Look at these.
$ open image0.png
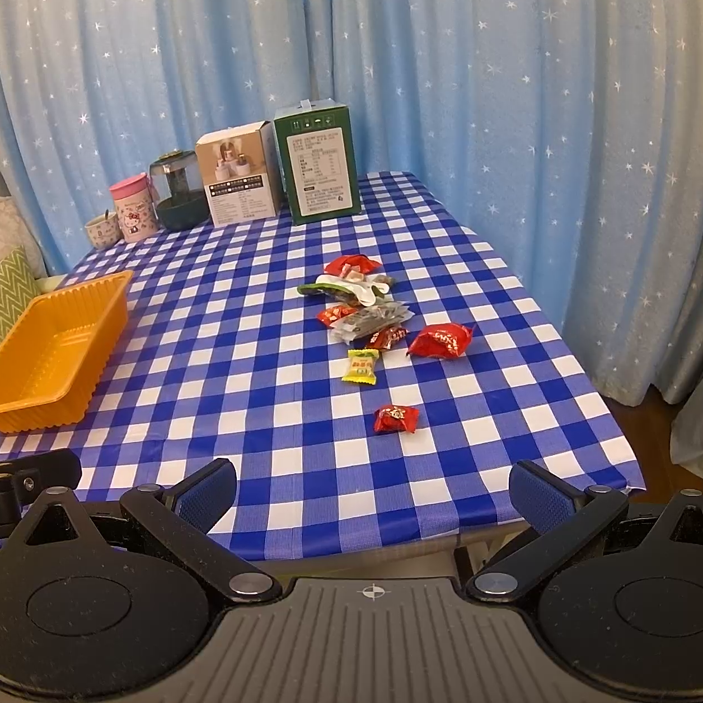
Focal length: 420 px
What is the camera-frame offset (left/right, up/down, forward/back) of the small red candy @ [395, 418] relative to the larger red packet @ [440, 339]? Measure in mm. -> 46mm to the left, 68mm down and 56mm back.
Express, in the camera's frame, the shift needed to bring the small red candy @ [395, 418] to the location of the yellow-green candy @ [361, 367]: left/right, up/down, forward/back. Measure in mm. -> 29mm to the left, 42mm up and 61mm forward.
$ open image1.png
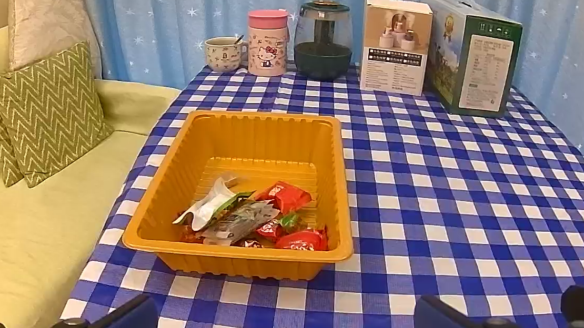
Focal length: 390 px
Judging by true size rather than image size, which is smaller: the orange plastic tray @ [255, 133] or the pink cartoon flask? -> The pink cartoon flask.
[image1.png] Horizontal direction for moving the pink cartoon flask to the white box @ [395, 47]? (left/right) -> Right.
